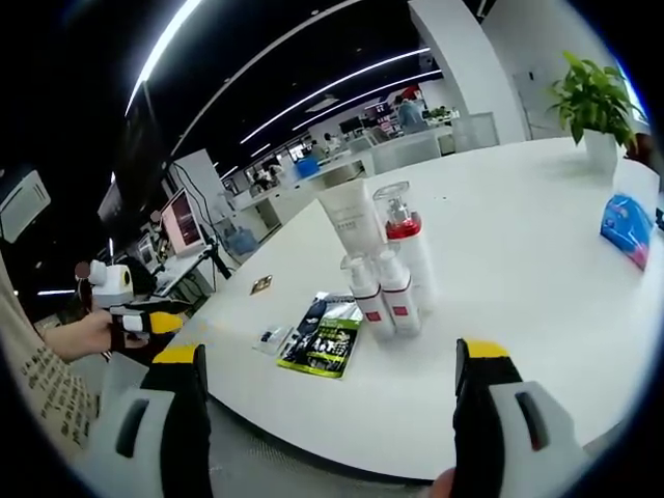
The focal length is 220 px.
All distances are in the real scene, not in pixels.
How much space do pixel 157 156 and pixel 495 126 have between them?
2098 mm

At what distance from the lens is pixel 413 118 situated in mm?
3234

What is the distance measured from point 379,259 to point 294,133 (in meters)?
6.210

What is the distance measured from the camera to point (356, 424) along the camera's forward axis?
166 mm

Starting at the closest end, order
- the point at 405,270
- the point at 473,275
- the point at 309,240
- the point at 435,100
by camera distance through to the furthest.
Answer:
1. the point at 405,270
2. the point at 473,275
3. the point at 309,240
4. the point at 435,100

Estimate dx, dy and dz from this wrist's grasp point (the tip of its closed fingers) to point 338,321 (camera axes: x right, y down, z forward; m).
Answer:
(0.002, 0.054, 0.187)

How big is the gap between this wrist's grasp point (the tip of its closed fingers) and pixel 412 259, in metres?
0.124

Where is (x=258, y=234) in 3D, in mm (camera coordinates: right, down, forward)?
(-1295, -238, 3819)

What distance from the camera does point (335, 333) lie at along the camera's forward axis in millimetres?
293

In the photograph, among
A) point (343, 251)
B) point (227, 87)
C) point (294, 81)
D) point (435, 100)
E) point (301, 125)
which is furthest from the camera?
point (301, 125)

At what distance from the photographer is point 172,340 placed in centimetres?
48.6

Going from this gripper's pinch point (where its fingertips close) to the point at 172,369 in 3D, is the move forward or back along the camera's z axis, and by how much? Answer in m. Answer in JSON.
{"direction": "back", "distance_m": 0.063}

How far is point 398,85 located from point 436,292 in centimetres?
608.6

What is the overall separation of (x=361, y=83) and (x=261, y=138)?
3.069 metres

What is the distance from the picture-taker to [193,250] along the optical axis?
0.726 metres

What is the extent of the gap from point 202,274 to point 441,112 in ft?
18.104

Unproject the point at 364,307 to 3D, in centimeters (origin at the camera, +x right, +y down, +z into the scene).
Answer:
(3.7, 6.3, 22.4)

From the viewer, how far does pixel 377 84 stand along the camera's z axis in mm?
4409

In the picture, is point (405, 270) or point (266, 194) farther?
point (266, 194)

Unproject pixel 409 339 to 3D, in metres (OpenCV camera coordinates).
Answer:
(0.096, 0.111, 0.235)

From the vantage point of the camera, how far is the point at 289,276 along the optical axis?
0.524 metres

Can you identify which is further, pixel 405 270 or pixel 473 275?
pixel 473 275

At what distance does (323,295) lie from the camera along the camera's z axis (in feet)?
1.295

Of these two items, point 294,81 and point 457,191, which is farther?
point 294,81

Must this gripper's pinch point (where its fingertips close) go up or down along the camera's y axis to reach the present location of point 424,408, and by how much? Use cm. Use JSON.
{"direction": "down", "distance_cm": 9.8}

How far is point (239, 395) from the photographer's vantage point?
25.1 cm

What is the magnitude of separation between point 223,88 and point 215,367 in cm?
345.5
